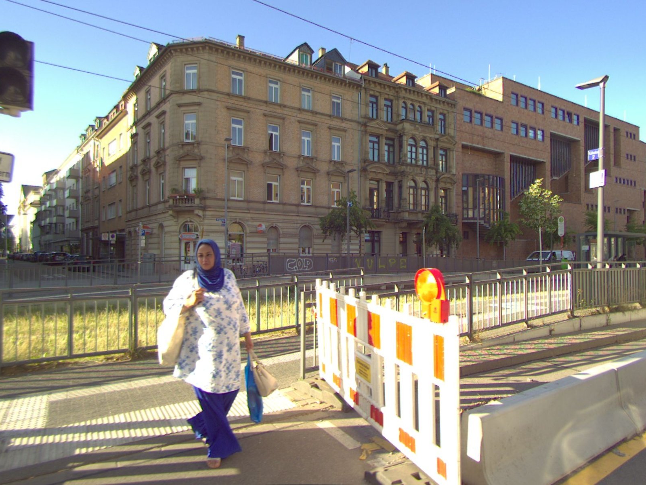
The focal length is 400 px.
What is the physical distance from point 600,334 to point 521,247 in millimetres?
47917

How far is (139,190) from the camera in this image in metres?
33.9

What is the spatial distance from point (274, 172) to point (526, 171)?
119 feet

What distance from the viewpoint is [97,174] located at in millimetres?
45100

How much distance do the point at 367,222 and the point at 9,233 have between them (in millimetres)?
23220

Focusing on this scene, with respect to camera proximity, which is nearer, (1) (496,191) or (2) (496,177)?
(2) (496,177)

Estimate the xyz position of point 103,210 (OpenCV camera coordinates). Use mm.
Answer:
(-24373, -3366, 43217)

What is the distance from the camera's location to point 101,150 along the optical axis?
145 ft

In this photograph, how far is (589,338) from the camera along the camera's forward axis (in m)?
6.59

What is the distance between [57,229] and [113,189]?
31689 mm

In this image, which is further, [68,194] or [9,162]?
[68,194]

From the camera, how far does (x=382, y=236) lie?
36.6 m

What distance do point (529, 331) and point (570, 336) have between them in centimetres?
67

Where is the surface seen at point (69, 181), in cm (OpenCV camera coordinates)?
(-3857, -896, 5920)

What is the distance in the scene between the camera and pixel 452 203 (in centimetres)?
4187

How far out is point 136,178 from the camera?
1358 inches

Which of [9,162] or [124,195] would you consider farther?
[124,195]

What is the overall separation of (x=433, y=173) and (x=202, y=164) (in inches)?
912

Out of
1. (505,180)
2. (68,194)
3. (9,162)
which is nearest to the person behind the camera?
(9,162)

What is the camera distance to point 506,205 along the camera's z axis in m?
47.2

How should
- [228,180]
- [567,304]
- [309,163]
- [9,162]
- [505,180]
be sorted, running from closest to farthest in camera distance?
1. [9,162]
2. [567,304]
3. [228,180]
4. [309,163]
5. [505,180]

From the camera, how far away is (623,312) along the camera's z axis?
8.37 meters

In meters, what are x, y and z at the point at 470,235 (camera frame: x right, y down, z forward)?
(16.55, -0.72, 45.21)
